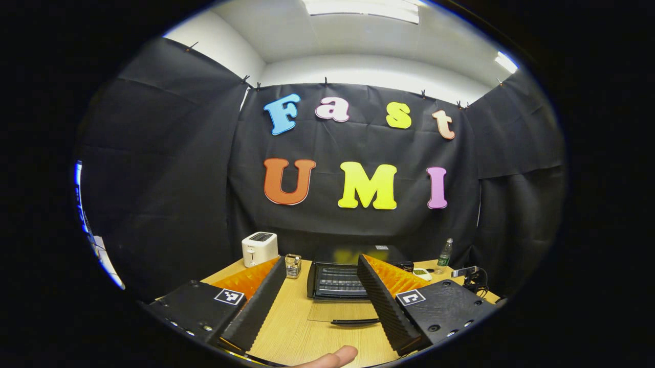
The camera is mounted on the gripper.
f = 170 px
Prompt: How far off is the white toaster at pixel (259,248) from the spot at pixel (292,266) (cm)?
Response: Approximately 15.5 cm

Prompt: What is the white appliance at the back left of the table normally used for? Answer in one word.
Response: Toasting

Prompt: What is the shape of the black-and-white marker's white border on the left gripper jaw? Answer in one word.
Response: Square

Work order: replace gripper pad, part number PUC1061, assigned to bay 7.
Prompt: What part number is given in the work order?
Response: PUC1061

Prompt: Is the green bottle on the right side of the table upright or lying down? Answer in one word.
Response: Upright

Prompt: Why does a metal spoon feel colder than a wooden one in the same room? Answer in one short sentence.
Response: Metal conducts heat away from your hand faster than wood does.

